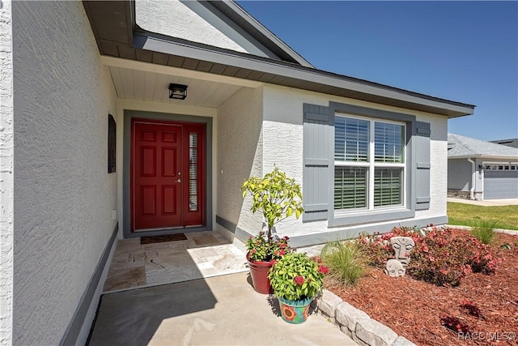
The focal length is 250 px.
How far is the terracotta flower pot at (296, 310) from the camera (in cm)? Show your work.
Edge pixels: (278, 300), (312, 300)
Real size ≈ 31.7 cm
Apparent size = 312 − 278 = 34 px
Depth = focal length × real size ÷ apparent size = 250 × 31.7 ÷ 34 = 233.1 cm
